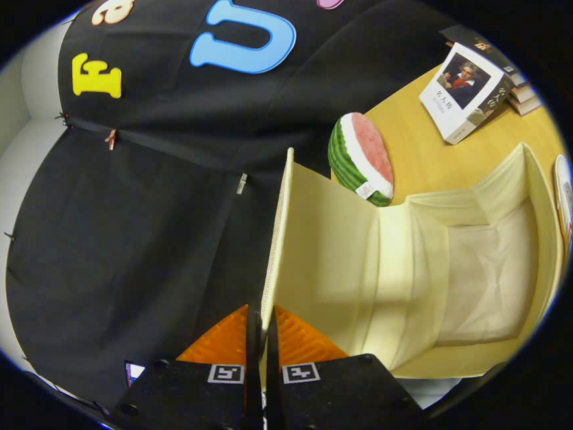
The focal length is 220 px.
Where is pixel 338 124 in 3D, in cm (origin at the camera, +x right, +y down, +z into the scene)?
(15.5, -29.3, 55.6)

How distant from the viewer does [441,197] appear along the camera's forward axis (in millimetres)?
221

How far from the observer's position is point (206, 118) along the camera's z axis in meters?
0.750

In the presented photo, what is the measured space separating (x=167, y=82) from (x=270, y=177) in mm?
683

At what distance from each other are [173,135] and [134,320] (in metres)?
0.909

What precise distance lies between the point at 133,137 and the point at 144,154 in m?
0.119

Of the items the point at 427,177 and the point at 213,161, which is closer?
the point at 427,177

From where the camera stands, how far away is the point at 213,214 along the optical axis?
34.64 inches

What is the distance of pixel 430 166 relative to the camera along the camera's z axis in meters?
0.403

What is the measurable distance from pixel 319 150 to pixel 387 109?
39.9 cm

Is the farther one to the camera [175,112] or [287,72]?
[175,112]

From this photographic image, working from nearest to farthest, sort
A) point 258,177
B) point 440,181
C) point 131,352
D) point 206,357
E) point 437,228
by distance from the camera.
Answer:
1. point 206,357
2. point 437,228
3. point 440,181
4. point 131,352
5. point 258,177

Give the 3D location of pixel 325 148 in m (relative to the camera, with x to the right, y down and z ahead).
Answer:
(0.178, -0.331, 0.904)

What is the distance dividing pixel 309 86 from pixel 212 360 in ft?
2.690

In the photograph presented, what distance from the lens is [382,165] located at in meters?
0.463

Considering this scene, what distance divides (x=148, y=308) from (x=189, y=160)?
745 millimetres

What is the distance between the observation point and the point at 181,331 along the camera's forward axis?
2.202 ft

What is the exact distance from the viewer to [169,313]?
0.677 meters

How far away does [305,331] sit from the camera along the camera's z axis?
0.106 m

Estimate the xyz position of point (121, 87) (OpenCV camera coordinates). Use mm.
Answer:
(-647, -611, 526)

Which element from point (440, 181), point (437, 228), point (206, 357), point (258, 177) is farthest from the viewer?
point (258, 177)

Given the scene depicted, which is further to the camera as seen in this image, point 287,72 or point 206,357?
point 287,72

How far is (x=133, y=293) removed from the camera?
24.70 inches
